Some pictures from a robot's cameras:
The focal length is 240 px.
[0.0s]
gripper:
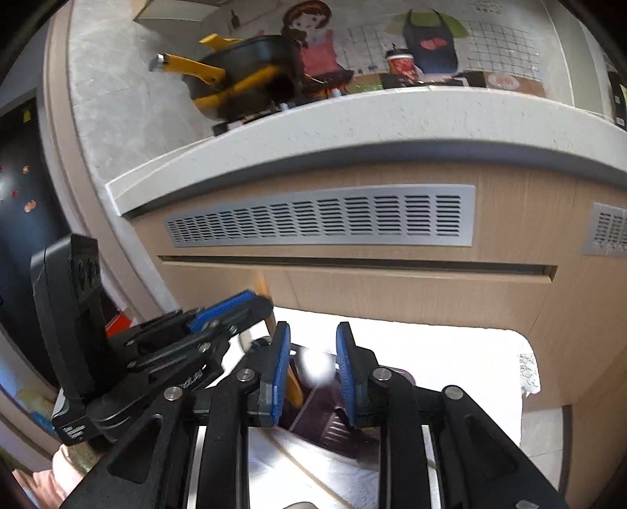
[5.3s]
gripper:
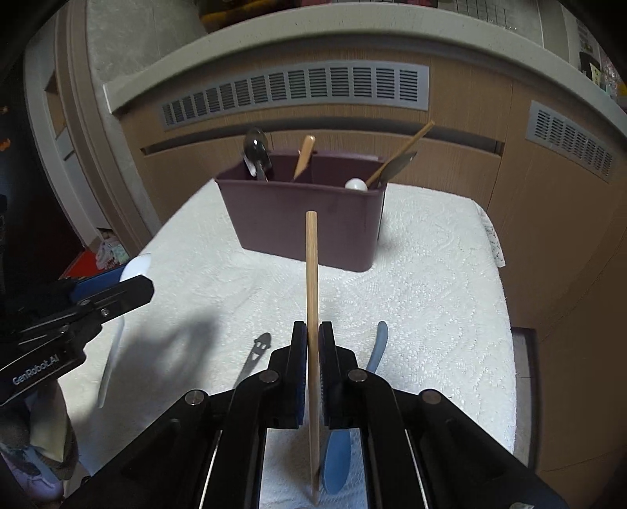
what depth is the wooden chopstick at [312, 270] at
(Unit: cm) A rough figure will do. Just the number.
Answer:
13
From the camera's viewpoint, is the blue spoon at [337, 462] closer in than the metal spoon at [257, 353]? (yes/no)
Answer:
Yes
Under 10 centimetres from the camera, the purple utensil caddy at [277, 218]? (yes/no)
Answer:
No
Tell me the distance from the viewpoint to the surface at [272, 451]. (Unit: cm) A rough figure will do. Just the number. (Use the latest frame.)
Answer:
15
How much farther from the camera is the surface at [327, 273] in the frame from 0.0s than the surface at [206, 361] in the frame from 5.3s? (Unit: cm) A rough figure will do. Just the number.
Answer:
17
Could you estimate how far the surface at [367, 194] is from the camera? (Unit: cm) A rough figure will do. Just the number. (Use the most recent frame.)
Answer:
19
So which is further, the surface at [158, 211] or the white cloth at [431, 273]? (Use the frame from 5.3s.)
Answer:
surface at [158, 211]
